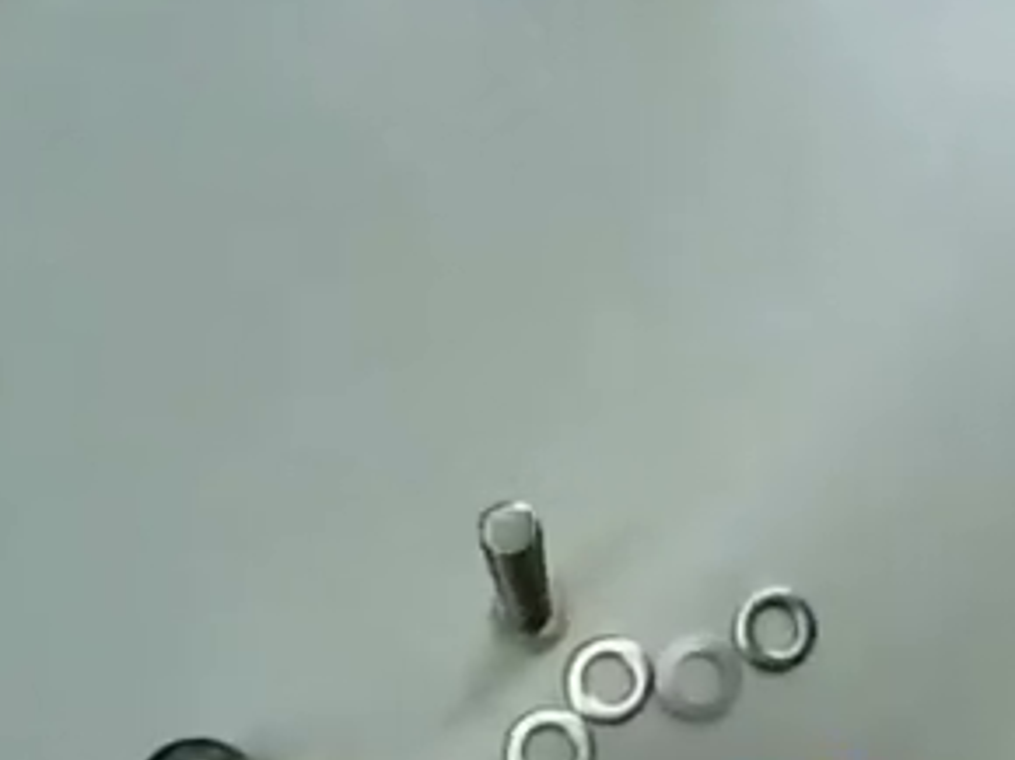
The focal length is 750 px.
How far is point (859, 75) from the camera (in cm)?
25.4
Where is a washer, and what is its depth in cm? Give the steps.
Location: (551, 719)
Edges: (505, 752), (593, 752)
Size in the image = 593 - 505 = 88 px
Real size ≈ 1.9 cm
Distance from the camera = focal length * real size / size in the image = 750 * 1.9 / 88 = 16.2 cm
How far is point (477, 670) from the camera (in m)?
0.162
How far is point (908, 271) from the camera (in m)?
0.211
